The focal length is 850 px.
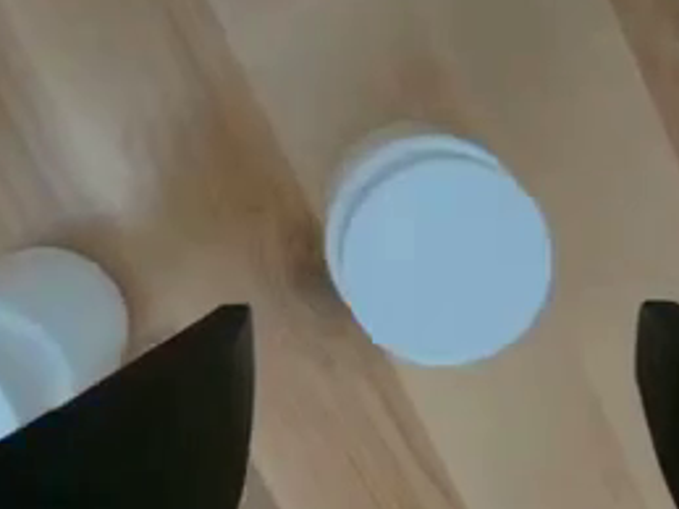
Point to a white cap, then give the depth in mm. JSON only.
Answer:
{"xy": [436, 247], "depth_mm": 141}

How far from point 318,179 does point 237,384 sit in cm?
11.9

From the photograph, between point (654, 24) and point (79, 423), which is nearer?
point (79, 423)

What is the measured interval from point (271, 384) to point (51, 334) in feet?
0.22

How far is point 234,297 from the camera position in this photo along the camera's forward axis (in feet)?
0.71

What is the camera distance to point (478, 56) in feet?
0.67

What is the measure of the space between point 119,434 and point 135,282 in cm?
14.7

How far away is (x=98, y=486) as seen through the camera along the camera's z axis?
0.06 meters

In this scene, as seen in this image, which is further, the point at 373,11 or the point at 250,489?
the point at 250,489

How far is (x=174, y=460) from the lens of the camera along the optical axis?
0.251 ft

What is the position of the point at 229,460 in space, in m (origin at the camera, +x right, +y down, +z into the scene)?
(-0.012, 0.022, 0.093)

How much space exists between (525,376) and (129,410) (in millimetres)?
160

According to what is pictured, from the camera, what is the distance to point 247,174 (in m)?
0.21

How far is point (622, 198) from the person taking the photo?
0.21 metres

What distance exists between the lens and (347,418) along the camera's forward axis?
222 mm

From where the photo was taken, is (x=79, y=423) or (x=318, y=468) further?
(x=318, y=468)

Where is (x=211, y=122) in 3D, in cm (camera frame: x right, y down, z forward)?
(-3.1, -3.2, 20.6)

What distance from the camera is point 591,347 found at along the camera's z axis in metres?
0.22
